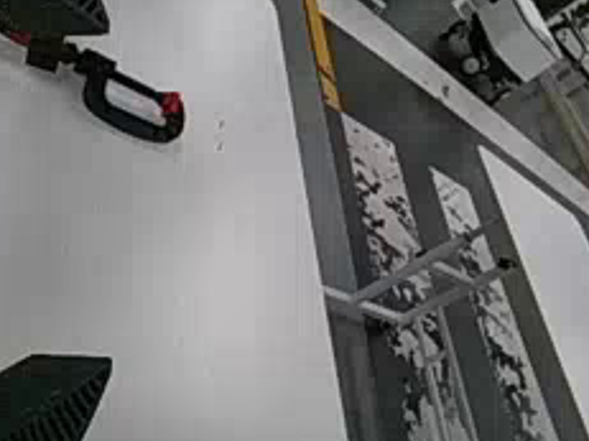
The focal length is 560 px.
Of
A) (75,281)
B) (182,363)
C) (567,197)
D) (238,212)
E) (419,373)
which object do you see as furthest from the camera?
(567,197)

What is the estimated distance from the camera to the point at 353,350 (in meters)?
1.835

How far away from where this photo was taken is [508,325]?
8.959ft

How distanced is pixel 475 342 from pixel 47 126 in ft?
7.348

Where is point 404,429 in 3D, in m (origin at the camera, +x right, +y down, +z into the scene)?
(0.357, 0.675, 1.813)

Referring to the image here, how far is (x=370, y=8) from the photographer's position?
3728 millimetres

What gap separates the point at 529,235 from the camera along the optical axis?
4.345ft

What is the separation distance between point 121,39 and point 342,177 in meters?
1.748

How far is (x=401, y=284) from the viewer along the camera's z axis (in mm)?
2251

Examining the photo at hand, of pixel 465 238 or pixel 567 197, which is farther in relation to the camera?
pixel 567 197

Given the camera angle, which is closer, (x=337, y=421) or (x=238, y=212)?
(x=337, y=421)

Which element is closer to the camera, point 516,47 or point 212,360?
point 212,360

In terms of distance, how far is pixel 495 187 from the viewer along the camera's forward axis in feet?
4.401

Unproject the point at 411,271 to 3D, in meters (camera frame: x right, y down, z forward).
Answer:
(0.353, 0.151, 1.662)

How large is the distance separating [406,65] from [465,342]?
2.034 metres

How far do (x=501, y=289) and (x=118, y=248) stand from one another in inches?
106.97

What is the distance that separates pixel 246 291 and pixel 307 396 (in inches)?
4.80

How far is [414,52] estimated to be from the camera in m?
3.899

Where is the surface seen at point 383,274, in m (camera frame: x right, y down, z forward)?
(0.352, 0.208, 2.178)

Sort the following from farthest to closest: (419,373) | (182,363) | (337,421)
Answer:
1. (419,373)
2. (337,421)
3. (182,363)

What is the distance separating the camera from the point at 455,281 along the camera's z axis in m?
1.752

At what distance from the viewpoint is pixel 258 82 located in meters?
0.811

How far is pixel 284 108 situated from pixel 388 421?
4.233 ft
